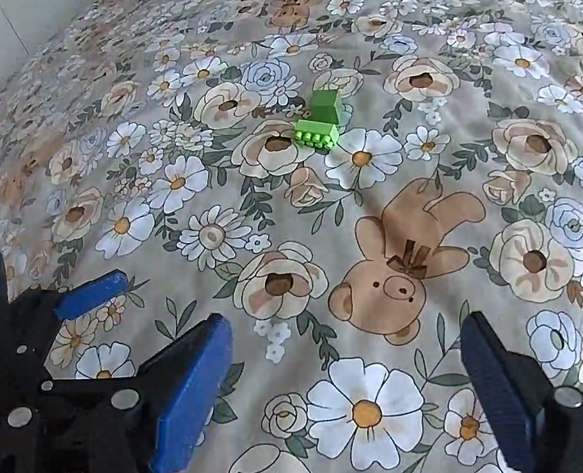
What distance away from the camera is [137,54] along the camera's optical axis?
2.190 ft

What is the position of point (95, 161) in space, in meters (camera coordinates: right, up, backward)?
(-0.283, 0.103, -0.505)

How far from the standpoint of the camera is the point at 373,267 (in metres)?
0.32

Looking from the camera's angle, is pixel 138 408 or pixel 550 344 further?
pixel 550 344

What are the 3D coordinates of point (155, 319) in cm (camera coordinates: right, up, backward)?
(-12.6, -7.6, -34.2)

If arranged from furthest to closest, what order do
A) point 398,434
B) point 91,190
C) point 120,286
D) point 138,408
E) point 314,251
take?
point 91,190
point 314,251
point 120,286
point 398,434
point 138,408

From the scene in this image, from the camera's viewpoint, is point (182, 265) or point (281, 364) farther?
point (182, 265)

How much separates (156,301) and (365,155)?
0.26 m

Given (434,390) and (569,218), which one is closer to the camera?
(434,390)

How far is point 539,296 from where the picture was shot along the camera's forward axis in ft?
0.85

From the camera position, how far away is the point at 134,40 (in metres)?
0.74

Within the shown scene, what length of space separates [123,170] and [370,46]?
0.37 meters

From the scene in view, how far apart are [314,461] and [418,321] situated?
12.9 cm

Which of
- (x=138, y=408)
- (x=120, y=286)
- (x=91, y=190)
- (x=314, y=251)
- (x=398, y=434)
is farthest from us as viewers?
(x=91, y=190)

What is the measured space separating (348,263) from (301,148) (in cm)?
15.8

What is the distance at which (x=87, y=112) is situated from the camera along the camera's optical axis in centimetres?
59.5

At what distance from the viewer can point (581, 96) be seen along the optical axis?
36.3cm

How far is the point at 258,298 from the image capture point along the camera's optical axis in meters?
0.33

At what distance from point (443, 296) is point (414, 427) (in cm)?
10.6

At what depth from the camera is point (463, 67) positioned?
42.5 cm

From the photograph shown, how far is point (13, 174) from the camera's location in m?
0.57

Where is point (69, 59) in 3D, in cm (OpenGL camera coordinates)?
(-59.1, 44.1, -82.3)

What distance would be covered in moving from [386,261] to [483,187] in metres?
0.12
